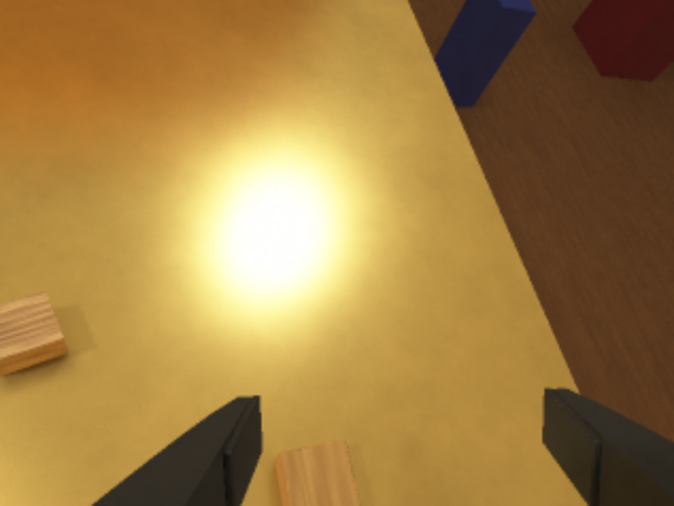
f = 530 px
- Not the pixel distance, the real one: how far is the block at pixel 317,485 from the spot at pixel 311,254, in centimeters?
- Around 13.9 centimeters.
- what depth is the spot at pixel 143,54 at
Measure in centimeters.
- Around 37.7 centimeters.
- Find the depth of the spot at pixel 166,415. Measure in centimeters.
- Around 26.1 centimeters.
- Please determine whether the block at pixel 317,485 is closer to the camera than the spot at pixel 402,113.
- Yes.
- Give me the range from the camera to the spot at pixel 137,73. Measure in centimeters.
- Around 36.7 centimeters.
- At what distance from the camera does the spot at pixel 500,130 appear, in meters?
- Around 1.970 meters.
